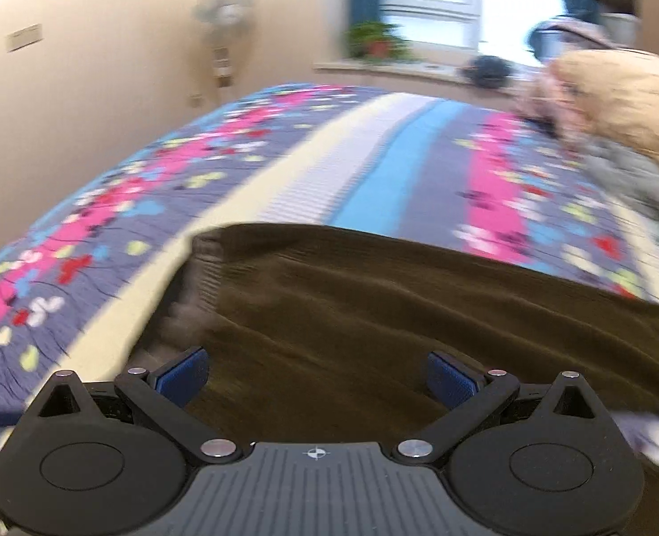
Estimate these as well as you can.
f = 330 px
**Give me the depth of the spot at pixel (385, 130). (Unit: cm) Reply in plain English.**
The camera sees the spot at pixel (385, 130) at a depth of 85.6 centimeters.

**what is distance between the bed at (379, 161) and the spot at pixel (40, 198)
(Unit: cm) Reply in plain English.**
The distance from the bed at (379, 161) to the spot at pixel (40, 198) is 151.0 centimeters.

**Would you say the bed at (379, 161) sits under 200 centimeters away from the camera?**
yes

**Less than 300 centimeters between the lens and the spot at pixel (301, 46)?**
yes

